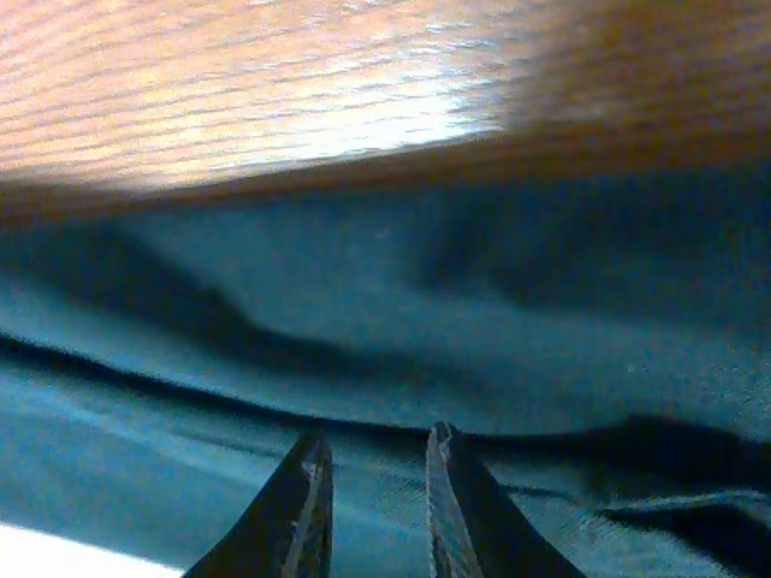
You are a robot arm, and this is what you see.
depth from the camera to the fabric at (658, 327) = 11 cm
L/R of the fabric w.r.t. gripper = Right
